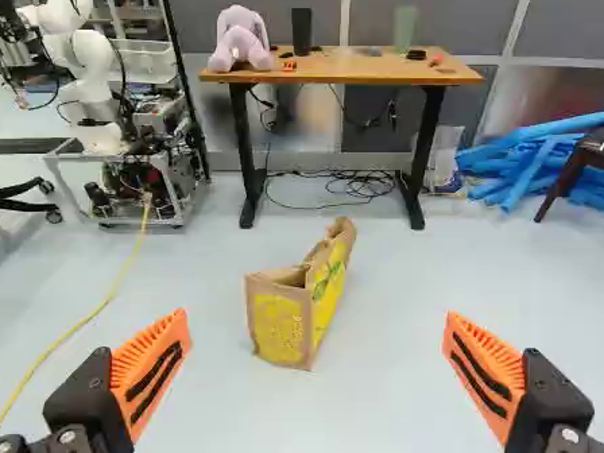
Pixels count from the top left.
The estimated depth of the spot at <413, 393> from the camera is 0.959 m.
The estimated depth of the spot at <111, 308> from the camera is 1.266 m.
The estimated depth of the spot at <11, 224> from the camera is 1.722 m.
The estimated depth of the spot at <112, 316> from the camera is 1.235 m.
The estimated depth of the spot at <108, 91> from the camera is 1.370 m.
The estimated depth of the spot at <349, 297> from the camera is 1.275 m.
